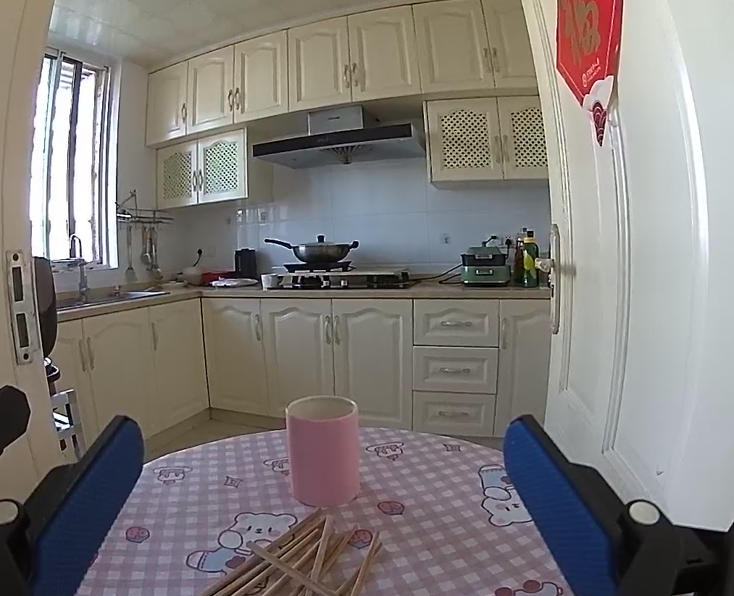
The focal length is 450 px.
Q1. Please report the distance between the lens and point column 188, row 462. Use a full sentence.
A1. From the viewpoint of this photo, point column 188, row 462 is 549 mm away.

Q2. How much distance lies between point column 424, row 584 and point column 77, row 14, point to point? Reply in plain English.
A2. Straight-line distance, point column 424, row 584 to point column 77, row 14: 2700 mm.

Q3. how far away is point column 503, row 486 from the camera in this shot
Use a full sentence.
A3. The camera depth at point column 503, row 486 is 482 mm.

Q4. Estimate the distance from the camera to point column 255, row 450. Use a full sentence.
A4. The image puts point column 255, row 450 at a depth of 601 mm.

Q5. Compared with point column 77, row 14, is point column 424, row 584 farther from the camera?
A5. no

